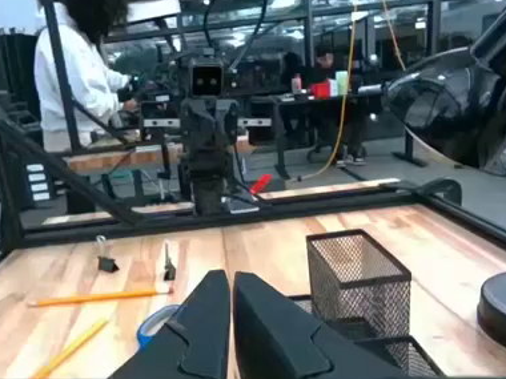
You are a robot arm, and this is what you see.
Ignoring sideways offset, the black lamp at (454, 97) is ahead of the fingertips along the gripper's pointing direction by 320 mm.
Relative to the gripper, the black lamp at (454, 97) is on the right.
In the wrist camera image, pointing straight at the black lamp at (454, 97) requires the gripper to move up.
